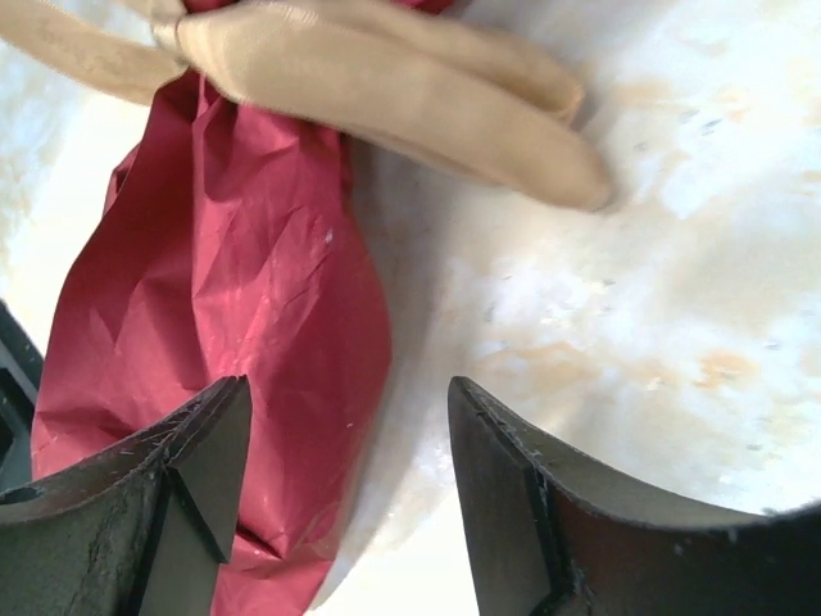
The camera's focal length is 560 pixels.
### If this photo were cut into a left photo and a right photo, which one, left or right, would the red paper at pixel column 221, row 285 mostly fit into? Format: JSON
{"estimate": "left"}

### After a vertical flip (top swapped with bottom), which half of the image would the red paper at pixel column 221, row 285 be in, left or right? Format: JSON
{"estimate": "left"}

